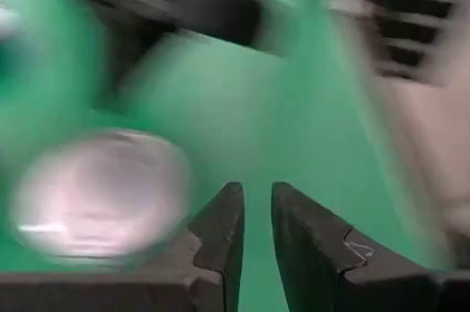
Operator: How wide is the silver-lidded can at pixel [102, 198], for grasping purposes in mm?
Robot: About 112 mm across.
